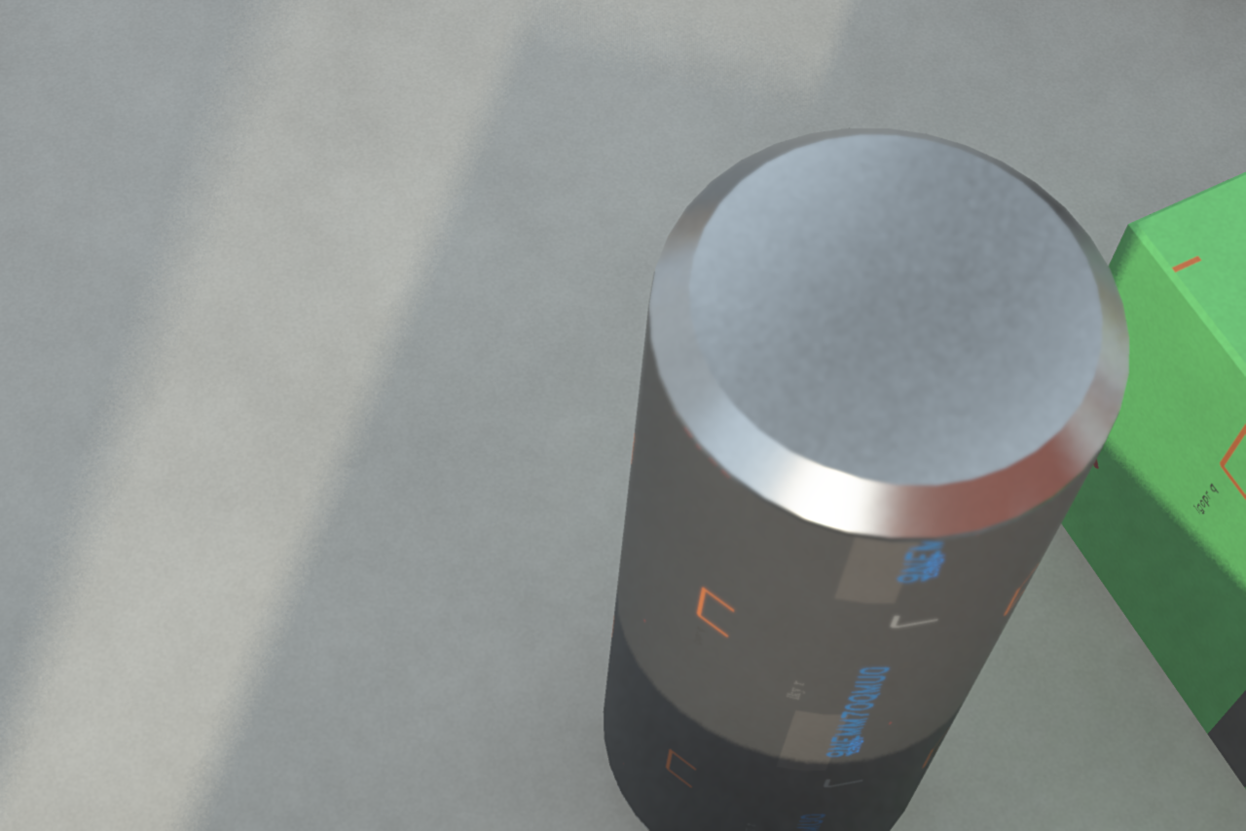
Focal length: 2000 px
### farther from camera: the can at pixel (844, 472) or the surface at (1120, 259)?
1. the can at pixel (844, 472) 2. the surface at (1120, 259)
2.

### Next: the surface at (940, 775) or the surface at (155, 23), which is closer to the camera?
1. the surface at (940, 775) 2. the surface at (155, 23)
1.

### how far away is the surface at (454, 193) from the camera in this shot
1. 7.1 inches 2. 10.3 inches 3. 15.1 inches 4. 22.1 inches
3.

